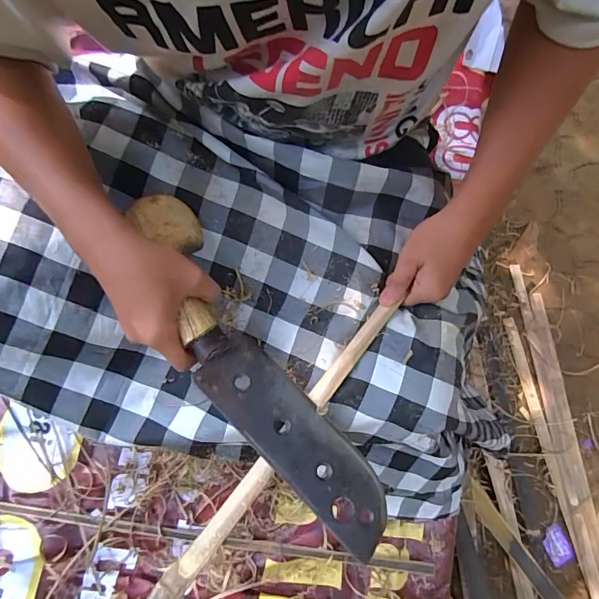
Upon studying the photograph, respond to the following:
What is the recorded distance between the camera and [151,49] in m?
0.322

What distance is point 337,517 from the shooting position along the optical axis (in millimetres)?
345

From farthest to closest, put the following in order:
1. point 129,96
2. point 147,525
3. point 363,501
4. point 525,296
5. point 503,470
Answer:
point 525,296, point 503,470, point 147,525, point 129,96, point 363,501

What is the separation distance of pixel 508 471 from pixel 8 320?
1039 millimetres

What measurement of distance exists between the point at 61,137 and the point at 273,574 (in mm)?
535

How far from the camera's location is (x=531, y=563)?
2.701ft

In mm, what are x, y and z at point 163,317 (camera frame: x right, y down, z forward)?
(-111, 15, 346)

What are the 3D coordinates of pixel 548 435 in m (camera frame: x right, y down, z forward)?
(0.618, 0.337, 1.008)

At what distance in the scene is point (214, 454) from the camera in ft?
1.594

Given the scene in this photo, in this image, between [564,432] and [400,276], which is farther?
[564,432]

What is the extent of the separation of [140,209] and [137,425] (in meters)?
0.222

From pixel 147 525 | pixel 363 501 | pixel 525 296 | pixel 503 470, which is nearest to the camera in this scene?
pixel 363 501

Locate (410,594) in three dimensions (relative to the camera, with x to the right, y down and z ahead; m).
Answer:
(0.148, 0.393, 0.544)

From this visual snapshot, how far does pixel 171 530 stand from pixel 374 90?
1.785 ft

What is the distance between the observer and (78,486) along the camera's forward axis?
1.725ft

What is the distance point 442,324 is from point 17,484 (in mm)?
554

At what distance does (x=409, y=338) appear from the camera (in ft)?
1.335

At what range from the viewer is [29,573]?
502mm

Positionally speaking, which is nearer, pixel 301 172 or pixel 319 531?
pixel 301 172

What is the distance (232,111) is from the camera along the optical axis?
388 mm

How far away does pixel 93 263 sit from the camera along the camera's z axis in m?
0.339

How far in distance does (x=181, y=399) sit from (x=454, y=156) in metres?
0.548

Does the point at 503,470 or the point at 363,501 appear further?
the point at 503,470
